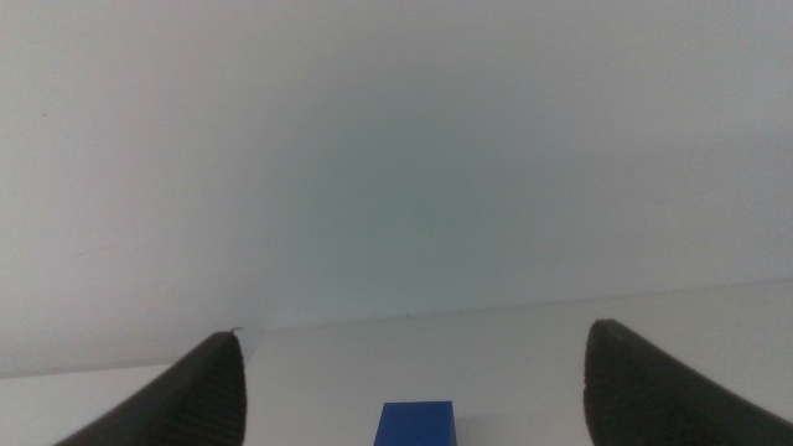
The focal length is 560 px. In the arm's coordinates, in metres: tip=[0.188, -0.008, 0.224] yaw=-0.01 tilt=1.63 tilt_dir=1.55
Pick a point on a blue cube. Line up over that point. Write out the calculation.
Blue cube: pixel (416, 425)
Where the gripper would land: below the picture
Gap right in the picture ≈ -0.005 m
Gap up in the picture ≈ 0.219 m
Picture right, in the arm's axes = (cos(yaw), sin(yaw)) = (cos(-0.01), sin(-0.01)) = (1.000, -0.010)
Picture up, in the arm's axes = (-sin(yaw), cos(yaw)) = (0.010, 1.000)
Move = gap right · picture right + gap up · picture up = -0.005 · (1.000, -0.010) + 0.219 · (0.010, 1.000) = (-0.003, 0.219) m
Goal = tip + move = (0.188, -0.008) + (-0.003, 0.219) = (0.185, 0.211) m
Length of the move = √((-0.003)² + 0.219²) = 0.219 m
Lined up before the move (within 0.02 m)? 0.219 ≥ 0.02, so no
